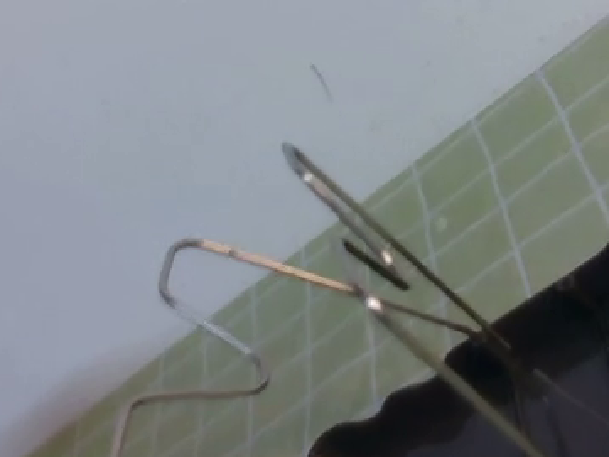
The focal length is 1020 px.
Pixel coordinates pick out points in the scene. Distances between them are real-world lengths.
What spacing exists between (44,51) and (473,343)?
31.0 centimetres

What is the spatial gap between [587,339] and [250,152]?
0.906 ft

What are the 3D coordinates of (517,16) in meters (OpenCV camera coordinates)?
(0.125, -0.125, 0.601)

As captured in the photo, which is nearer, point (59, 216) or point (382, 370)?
point (382, 370)

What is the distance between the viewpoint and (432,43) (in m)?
0.61

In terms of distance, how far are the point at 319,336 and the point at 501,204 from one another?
0.13m

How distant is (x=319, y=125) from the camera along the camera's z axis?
64.2cm

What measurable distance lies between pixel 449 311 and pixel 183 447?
0.680 ft

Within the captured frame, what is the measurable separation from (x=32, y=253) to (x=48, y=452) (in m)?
0.17

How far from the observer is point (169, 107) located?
2.074ft

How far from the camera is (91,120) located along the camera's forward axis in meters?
0.64

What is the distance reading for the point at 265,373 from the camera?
60.7 centimetres

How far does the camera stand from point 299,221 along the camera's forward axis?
68.6cm

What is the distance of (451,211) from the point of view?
0.58 metres

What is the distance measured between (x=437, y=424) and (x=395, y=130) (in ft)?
0.72

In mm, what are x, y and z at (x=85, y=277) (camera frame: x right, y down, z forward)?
(-153, 34, 711)

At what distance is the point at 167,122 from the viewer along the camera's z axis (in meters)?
0.64

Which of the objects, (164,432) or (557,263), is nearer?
(557,263)

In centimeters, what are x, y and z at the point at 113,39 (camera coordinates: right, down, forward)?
(-11.4, -11.3, 60.3)

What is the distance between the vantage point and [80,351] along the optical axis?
0.75m
